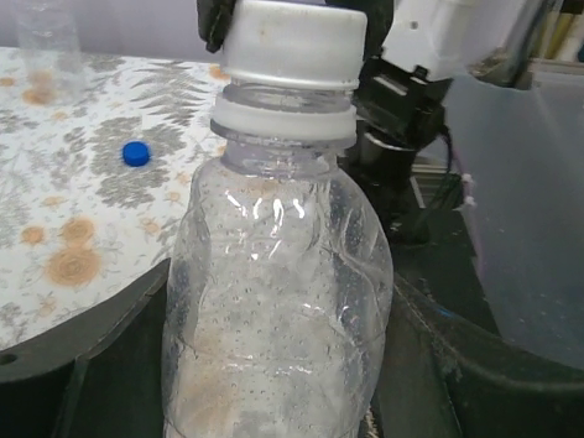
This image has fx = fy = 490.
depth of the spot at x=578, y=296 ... 474mm
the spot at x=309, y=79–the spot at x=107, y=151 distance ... 486mm
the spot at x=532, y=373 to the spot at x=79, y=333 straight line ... 75mm
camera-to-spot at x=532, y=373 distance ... 69mm
